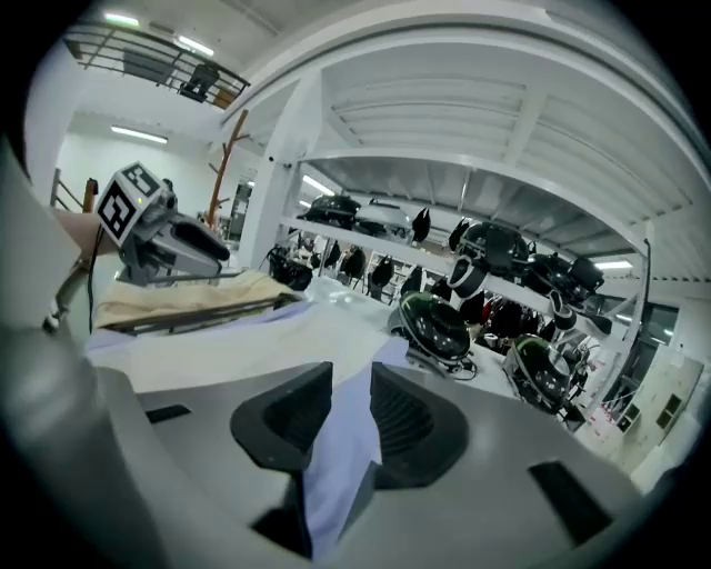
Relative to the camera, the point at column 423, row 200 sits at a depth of 111.1 cm.
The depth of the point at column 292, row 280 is 97.4 cm.
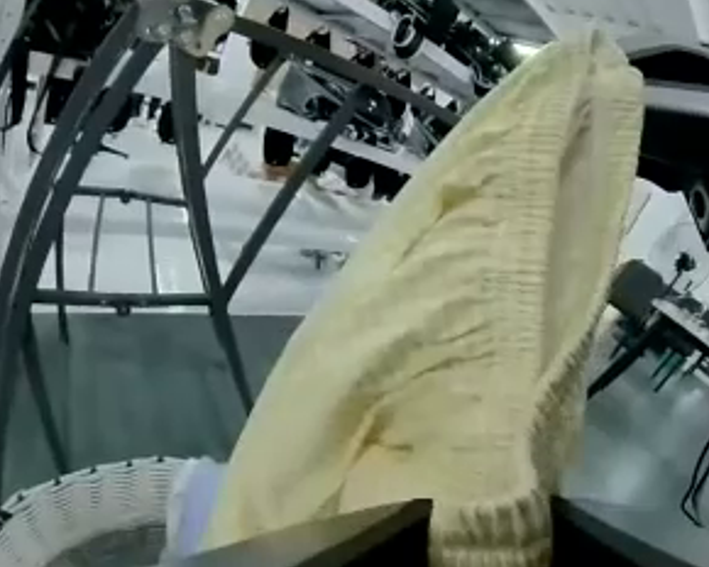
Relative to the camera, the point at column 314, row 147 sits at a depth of 50.6 cm.
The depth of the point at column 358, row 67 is 43.2 cm.
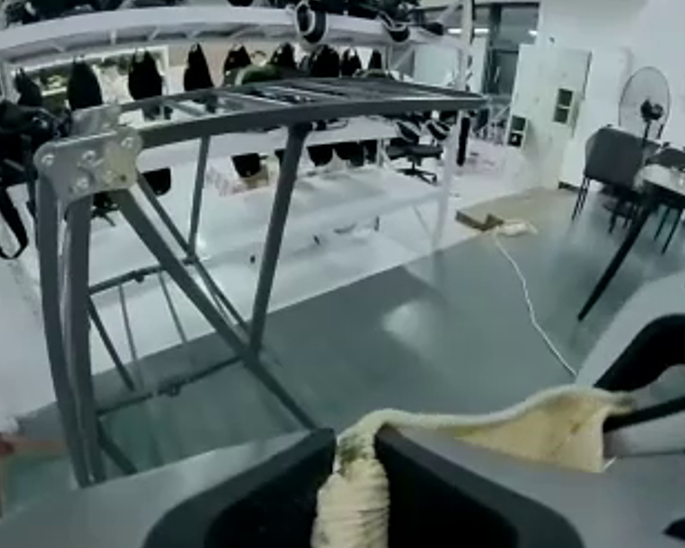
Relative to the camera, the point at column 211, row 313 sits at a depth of 42.2 cm.
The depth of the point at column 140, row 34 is 107.4 cm.
